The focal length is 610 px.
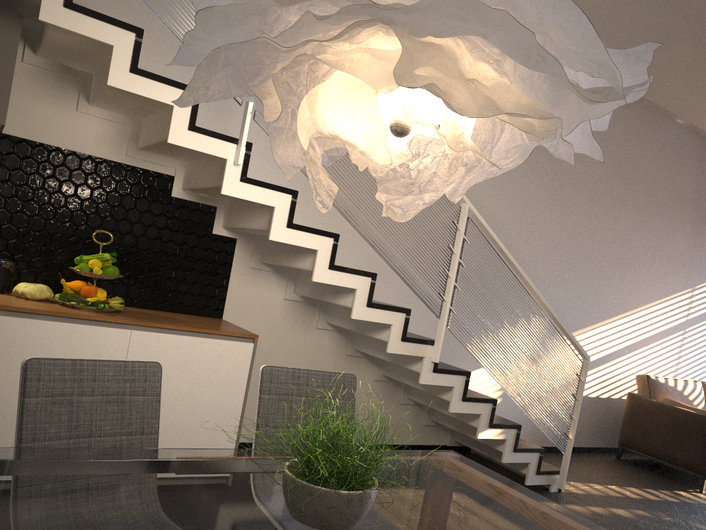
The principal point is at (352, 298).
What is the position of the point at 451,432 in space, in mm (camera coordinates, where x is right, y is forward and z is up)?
(841, 5190, -1136)

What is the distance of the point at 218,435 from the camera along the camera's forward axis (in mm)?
3433

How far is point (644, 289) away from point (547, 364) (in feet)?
9.11

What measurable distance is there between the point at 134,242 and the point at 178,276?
13.1 inches

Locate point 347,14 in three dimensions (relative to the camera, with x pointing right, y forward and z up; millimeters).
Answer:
(-10, 1142, 532)

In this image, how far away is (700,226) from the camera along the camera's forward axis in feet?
22.5

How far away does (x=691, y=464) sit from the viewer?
218 inches

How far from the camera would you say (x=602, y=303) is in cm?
609

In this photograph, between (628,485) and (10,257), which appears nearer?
(10,257)

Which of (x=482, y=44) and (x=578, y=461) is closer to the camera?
(x=482, y=44)

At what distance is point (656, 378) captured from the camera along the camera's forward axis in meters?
6.17

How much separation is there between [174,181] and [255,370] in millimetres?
1354

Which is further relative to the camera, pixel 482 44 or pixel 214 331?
pixel 214 331

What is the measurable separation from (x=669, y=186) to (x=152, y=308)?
17.9ft

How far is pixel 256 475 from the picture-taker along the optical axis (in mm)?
1708

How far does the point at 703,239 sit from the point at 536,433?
3.16 m

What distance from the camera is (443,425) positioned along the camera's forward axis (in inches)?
202

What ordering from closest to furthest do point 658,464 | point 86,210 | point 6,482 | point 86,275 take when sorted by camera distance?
point 6,482, point 86,275, point 86,210, point 658,464

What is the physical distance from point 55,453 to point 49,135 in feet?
7.71

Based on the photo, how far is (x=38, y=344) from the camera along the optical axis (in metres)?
2.89

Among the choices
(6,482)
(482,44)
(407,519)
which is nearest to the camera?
(482,44)

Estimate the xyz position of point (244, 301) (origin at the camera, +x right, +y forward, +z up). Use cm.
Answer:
(-72, 407, -2)

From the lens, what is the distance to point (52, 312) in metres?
2.90
